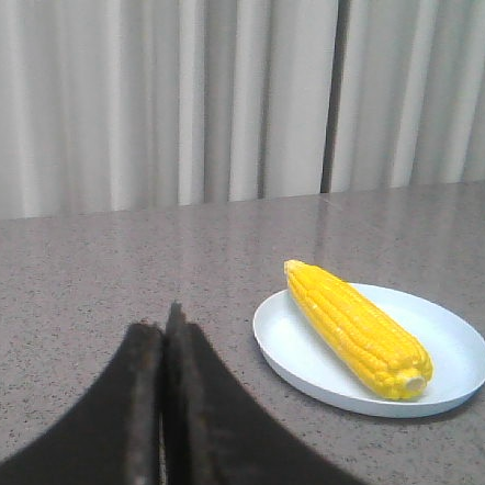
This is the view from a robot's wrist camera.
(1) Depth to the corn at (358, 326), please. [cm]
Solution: about 41.7cm
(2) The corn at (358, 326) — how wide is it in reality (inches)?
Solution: about 2.0in
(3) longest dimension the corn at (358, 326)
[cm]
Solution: about 15.5cm
